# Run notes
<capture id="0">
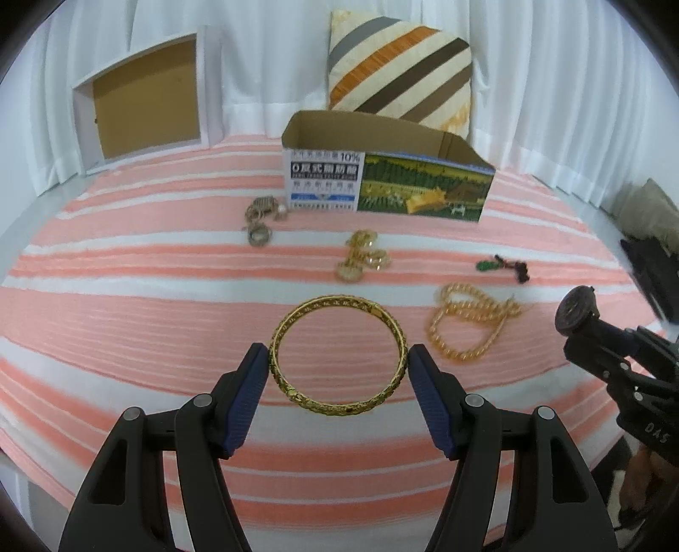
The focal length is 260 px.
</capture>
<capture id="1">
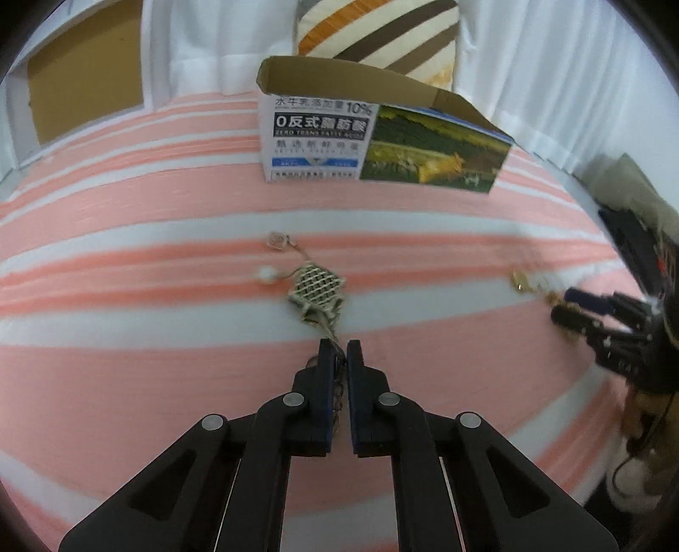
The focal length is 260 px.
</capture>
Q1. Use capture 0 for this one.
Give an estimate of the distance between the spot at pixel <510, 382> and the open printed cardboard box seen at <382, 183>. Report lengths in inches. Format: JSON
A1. {"result_in": 9.8}

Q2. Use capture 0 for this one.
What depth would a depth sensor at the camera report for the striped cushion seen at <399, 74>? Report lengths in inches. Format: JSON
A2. {"result_in": 18.1}

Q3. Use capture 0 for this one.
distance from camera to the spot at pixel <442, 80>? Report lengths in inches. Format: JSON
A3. {"result_in": 18.6}

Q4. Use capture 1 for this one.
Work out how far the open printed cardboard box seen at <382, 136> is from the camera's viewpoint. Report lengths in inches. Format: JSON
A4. {"result_in": 7.9}

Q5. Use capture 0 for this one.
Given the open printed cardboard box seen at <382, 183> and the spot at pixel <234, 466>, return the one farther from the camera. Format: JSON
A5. {"result": "open printed cardboard box seen at <382, 183>"}

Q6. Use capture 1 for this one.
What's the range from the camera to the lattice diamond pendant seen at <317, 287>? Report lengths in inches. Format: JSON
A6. {"result_in": 5.8}

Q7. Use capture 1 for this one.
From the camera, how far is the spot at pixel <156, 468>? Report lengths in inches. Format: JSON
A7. {"result_in": 1.6}

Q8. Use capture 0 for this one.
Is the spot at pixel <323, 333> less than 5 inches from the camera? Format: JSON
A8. {"result": false}

